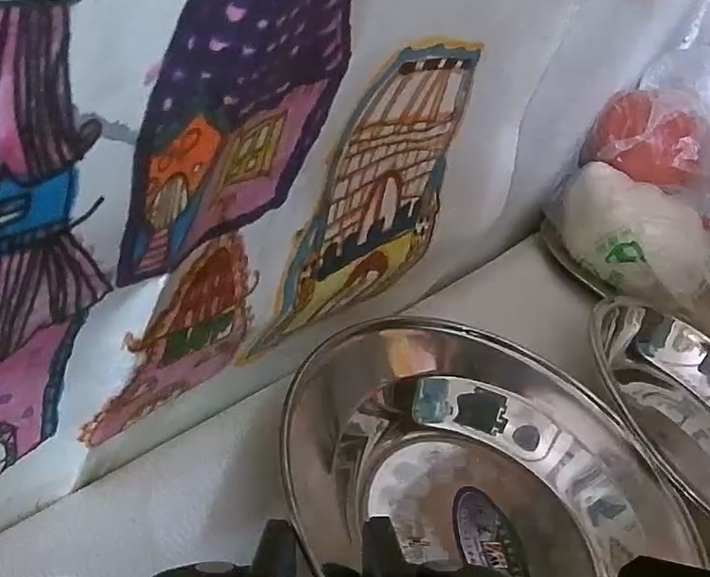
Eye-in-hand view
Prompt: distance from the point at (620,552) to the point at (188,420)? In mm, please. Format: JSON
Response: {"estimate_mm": 152}

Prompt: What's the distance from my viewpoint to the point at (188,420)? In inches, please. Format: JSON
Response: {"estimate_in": 7.5}

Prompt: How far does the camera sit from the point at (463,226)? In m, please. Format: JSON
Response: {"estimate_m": 0.272}

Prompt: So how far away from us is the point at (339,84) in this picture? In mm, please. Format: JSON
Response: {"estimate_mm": 152}

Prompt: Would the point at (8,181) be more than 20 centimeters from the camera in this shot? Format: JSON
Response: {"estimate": false}

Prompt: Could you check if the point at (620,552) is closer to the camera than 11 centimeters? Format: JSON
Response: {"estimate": false}

